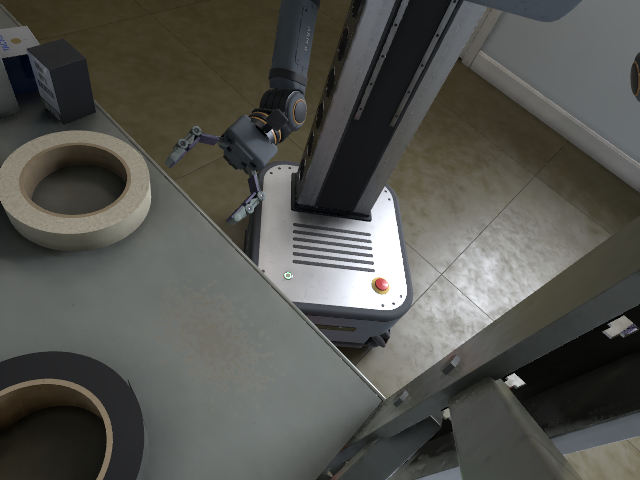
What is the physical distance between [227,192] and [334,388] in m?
1.168

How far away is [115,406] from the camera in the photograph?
0.259 m

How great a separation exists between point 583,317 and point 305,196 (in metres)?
0.994

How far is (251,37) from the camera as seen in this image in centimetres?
196.2

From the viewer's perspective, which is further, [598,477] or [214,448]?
[598,477]

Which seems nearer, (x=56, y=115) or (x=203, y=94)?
(x=56, y=115)

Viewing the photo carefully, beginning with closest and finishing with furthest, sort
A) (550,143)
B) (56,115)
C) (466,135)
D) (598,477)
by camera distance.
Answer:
(56,115) < (598,477) < (466,135) < (550,143)

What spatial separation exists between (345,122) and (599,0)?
1.599 m

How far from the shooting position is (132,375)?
0.315 metres

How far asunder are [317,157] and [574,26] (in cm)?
162.2

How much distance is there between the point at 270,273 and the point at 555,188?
4.829 ft

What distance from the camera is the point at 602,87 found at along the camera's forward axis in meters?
1.966

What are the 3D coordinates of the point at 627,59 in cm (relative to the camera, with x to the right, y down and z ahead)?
(129.0, -75.7, 185.5)

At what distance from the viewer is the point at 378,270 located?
110.8 cm

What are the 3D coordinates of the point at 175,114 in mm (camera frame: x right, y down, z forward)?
(-515, -448, 1577)

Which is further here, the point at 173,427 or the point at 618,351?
the point at 173,427

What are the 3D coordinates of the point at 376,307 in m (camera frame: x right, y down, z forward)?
(0.134, 0.160, 1.046)

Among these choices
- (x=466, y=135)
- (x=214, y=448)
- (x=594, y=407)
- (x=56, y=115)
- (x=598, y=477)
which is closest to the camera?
(x=594, y=407)

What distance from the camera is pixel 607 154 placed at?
2075 mm

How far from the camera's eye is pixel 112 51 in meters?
1.678

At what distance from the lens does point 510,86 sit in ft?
7.274

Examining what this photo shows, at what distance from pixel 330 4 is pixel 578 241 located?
1.668 meters

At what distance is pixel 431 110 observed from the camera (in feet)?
6.572
